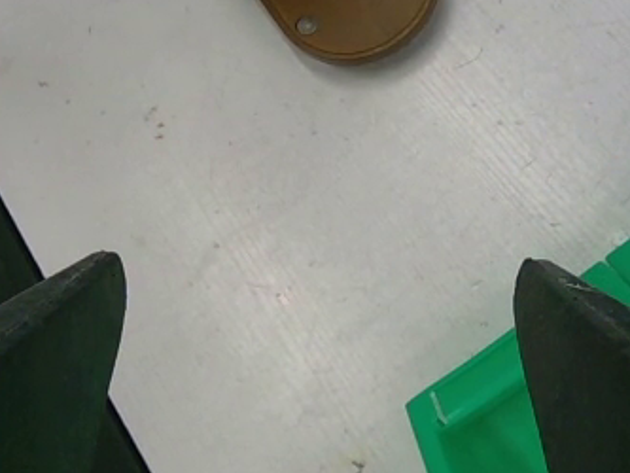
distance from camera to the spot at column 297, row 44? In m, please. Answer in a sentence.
The z-distance from the camera to the spot at column 297, row 44 is 0.42 metres.
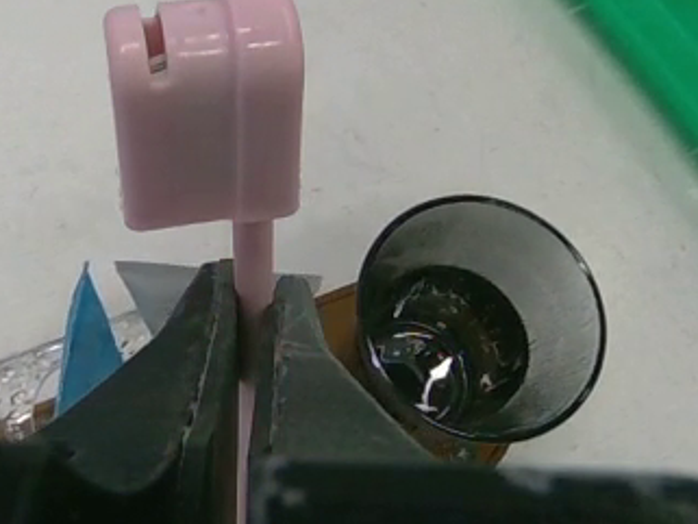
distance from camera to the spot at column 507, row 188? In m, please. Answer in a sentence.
The z-distance from the camera to the spot at column 507, row 188 is 0.46 metres.
